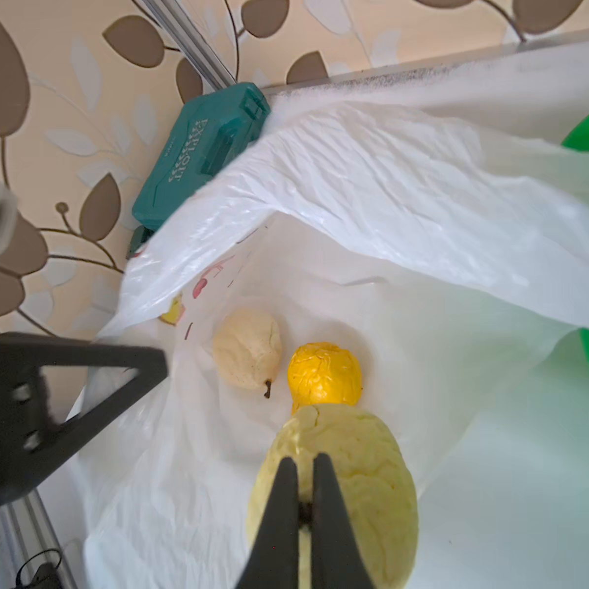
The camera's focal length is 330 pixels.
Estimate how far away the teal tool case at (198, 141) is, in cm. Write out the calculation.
True size ≈ 27.1 cm
Edge pixels: (136, 199), (257, 88)
Apparent size = sqrt((257 - 136)^2 + (199 - 88)^2) = 164 px
Depth = focal length * true size / apparent size = 330 * 27.1 / 164 = 54.5 cm
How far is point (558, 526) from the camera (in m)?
0.203
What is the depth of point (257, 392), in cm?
34.9
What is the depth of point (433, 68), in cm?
40.7
